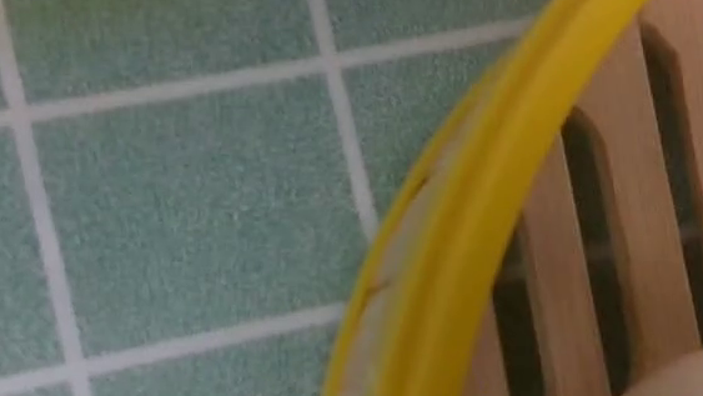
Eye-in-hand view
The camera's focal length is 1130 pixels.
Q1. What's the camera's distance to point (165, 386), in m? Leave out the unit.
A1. 0.171

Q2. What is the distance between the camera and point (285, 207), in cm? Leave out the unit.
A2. 17.9

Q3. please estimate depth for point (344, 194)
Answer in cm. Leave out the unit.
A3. 18.1

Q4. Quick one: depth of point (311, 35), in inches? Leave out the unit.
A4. 7.3

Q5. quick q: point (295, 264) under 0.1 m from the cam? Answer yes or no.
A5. No

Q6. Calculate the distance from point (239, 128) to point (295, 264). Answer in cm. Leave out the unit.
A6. 2.3

